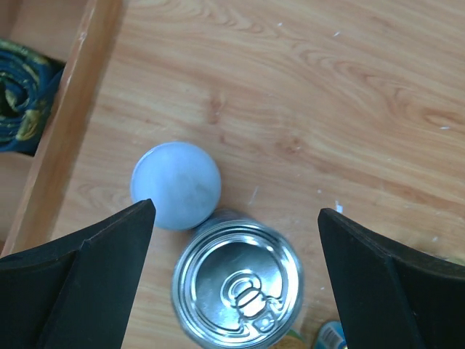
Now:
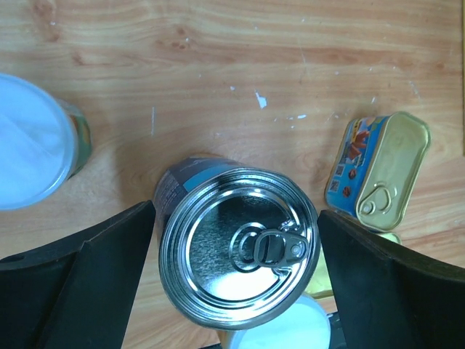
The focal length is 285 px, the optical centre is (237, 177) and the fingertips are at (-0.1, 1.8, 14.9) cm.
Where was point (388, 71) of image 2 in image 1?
[453, 219]
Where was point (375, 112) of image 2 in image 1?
[435, 250]
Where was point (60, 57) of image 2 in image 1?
[212, 134]
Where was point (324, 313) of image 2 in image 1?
out of view
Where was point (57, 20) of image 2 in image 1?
[220, 112]
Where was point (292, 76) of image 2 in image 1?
[369, 197]
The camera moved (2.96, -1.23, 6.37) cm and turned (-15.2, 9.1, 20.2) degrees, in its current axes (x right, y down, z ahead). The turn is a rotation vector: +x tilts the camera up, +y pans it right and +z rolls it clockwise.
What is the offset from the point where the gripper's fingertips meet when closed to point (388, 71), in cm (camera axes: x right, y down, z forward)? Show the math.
Match in image 1: (453, 219)
Lens distortion: small
With the camera's turn undone = (453, 219) rotated by (15.2, -9.1, -20.2) degrees = (383, 80)
Parallax in y = 80 - 71 = 9 px, too small to triangulate
Depth ≈ 28.3 cm
Right of the camera ≈ 15.2 cm
Down from the camera ≈ -10.6 cm
From the fingertips = (right, down, depth) - fingertips = (15.2, -10.6, 28.3) - (-0.1, 1.8, 14.9) = (15.3, -12.4, 13.4) cm
Is that point where the fingertips would close? no
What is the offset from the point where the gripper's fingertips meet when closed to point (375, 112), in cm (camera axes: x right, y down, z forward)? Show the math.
Match in image 1: (435, 250)
Lens distortion: small
With the camera's turn undone = (435, 250) rotated by (15.2, -9.1, -20.2) degrees = (373, 113)
Parallax in x = 373 - 375 = -2 px, too small to triangulate
Depth ≈ 28.6 cm
Right of the camera ≈ 14.1 cm
Down from the camera ≈ -6.6 cm
From the fingertips = (right, down, depth) - fingertips = (14.1, -6.6, 28.6) - (-0.1, 1.8, 14.9) = (14.2, -8.4, 13.7) cm
Is that point where the fingertips would close? no
